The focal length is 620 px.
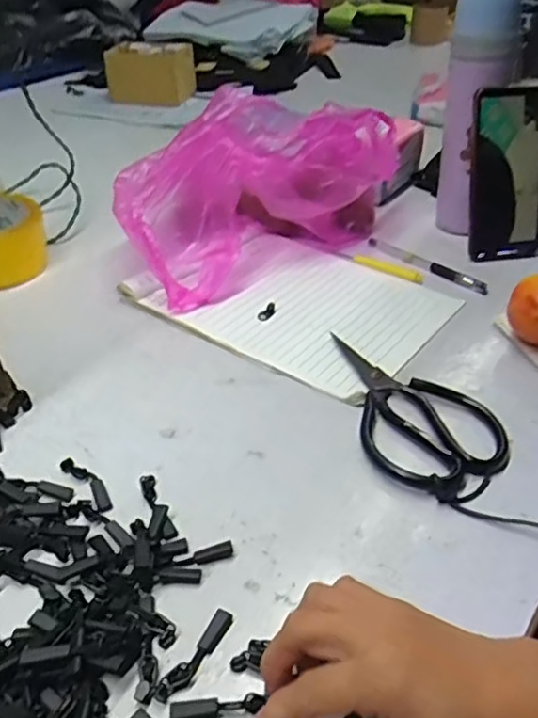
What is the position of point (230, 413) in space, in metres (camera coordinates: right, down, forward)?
(-0.029, 0.042, 0.468)

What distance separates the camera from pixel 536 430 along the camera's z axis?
0.442m

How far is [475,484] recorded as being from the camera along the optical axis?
402mm

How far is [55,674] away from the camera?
0.303 meters

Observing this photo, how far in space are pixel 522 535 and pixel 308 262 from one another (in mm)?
373

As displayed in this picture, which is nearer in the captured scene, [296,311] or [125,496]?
[125,496]

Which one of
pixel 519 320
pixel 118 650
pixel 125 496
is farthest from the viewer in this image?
pixel 519 320

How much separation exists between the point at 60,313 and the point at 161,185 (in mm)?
159

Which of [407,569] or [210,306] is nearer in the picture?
[407,569]

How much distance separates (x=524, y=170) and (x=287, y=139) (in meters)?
0.241

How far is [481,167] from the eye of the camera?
0.625m

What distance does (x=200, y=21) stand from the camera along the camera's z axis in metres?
1.326

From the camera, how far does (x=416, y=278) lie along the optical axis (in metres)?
0.615

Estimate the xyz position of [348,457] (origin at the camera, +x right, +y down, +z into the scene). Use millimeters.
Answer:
(56, 70, 427)

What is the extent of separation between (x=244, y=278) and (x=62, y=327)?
17.8cm

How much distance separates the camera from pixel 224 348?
0.536 metres

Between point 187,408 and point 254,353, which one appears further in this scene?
point 254,353

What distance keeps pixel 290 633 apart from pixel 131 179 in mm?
502

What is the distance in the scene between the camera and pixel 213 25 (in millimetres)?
1301

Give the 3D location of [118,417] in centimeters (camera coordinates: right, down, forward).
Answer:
(-11.3, 4.5, 46.9)

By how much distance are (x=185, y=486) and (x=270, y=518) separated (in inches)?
2.47

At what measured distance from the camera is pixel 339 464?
0.424 metres

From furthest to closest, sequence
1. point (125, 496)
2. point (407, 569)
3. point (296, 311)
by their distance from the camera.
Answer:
point (296, 311), point (125, 496), point (407, 569)
